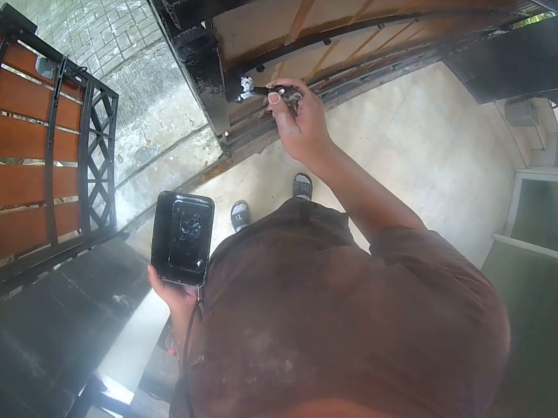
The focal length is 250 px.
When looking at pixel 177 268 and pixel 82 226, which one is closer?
pixel 177 268

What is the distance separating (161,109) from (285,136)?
1.503 meters

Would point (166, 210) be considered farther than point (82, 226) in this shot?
No

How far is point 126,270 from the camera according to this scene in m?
1.098

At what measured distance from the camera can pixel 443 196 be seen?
173.2 centimetres

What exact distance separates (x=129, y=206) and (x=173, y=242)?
1.189m

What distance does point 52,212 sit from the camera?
674mm

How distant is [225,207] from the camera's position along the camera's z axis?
1452 mm

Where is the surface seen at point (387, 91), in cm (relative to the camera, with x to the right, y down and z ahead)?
(78.9, -86.2, 155.4)

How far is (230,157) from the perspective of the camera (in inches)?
59.34

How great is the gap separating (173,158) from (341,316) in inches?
57.77

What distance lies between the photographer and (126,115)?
1.454m

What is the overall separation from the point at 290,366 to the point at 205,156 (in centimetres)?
140.1

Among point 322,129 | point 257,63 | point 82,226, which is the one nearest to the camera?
point 322,129

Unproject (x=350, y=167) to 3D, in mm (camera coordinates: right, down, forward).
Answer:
(106, -61, 357)

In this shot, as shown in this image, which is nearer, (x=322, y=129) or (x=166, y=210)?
(x=322, y=129)

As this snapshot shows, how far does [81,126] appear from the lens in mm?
889

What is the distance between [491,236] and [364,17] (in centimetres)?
253.3

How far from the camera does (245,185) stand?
1476 mm

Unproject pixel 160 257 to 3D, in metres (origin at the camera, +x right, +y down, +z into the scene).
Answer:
(-0.236, 0.097, 0.454)

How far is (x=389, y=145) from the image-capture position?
1.607 meters

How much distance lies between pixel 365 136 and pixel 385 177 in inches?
12.41

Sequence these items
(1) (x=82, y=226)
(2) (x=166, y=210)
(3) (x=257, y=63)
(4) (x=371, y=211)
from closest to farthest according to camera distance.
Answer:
(4) (x=371, y=211) < (3) (x=257, y=63) < (2) (x=166, y=210) < (1) (x=82, y=226)
